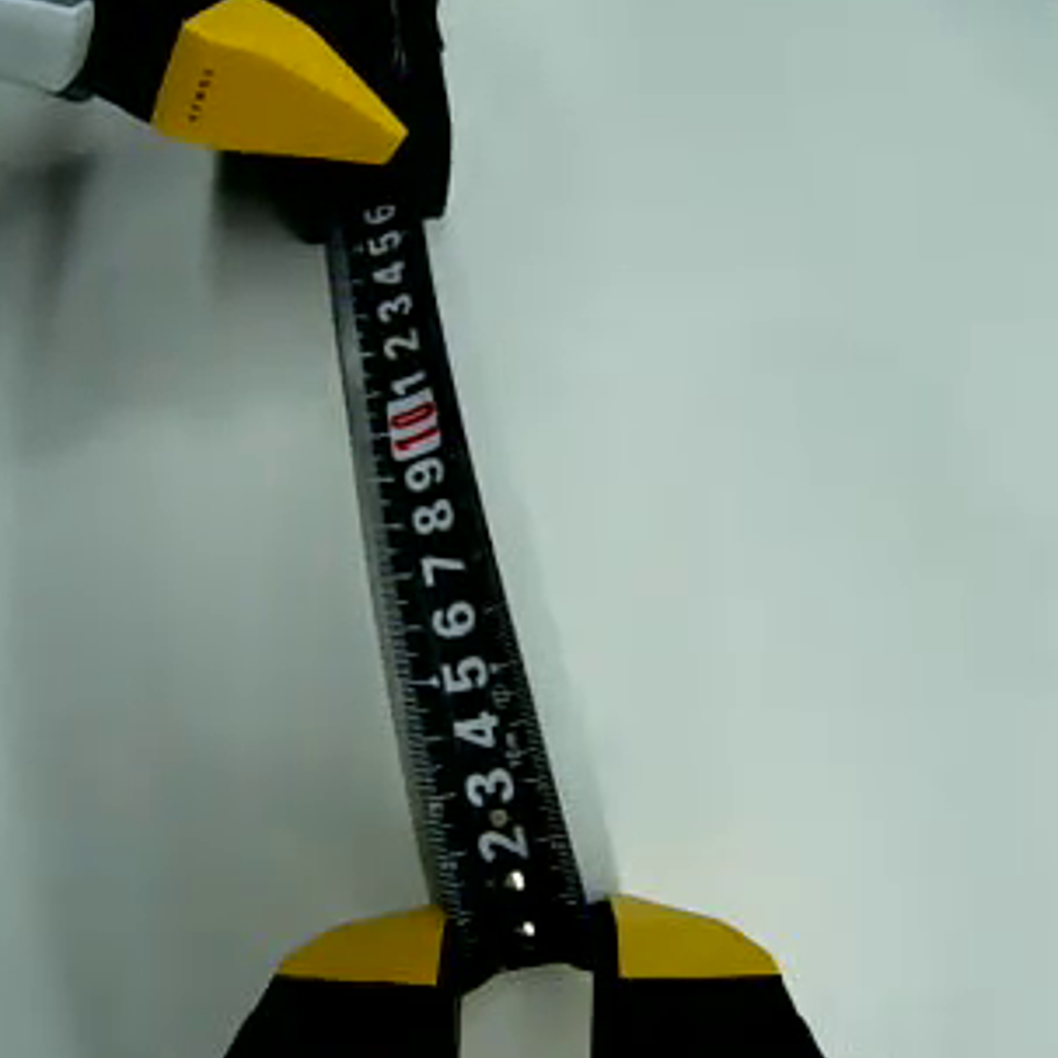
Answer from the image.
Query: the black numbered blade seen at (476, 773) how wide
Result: around 2.1 centimetres
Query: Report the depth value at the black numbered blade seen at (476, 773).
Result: around 11.0 centimetres
